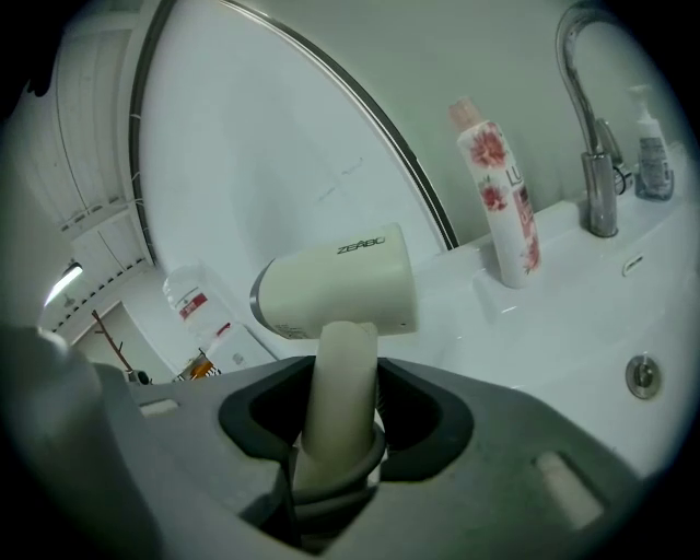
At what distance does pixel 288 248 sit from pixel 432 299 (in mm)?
336

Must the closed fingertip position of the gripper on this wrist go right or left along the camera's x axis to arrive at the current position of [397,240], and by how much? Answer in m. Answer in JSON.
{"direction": "right", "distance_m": 0.034}

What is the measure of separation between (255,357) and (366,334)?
3.553ft

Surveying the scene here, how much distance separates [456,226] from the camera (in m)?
0.322

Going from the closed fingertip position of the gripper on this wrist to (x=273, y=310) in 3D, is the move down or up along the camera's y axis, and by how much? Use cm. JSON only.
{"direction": "up", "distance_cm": 3.4}

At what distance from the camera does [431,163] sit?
277 millimetres

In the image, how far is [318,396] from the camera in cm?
7.5

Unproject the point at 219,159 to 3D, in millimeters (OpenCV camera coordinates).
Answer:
(-356, -333, 324)

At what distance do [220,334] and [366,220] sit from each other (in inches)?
41.72

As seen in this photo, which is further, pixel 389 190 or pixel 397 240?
pixel 389 190

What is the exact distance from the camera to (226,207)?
16.20 inches

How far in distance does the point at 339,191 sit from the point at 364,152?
7.7cm

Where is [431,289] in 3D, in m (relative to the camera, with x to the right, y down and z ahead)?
(0.135, 0.016, 0.250)

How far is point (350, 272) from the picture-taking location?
0.278 ft

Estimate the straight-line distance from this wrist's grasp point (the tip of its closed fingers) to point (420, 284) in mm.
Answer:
206

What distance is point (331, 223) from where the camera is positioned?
0.997 feet

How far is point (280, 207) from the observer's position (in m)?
0.333

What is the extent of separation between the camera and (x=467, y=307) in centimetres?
18.9

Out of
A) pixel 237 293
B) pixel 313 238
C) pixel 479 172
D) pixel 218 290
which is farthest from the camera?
pixel 218 290

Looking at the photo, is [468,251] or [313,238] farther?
[313,238]

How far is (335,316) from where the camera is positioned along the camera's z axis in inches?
3.54

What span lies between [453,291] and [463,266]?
41 mm

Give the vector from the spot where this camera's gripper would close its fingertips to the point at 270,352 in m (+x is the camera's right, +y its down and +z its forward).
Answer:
(-0.501, 0.429, 0.866)

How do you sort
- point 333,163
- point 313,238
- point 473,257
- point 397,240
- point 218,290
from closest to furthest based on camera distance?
point 397,240 → point 473,257 → point 333,163 → point 313,238 → point 218,290

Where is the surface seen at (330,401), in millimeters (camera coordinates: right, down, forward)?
(-9, 63, 73)

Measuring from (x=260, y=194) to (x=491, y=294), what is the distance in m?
0.475

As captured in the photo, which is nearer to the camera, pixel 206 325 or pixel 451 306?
pixel 451 306
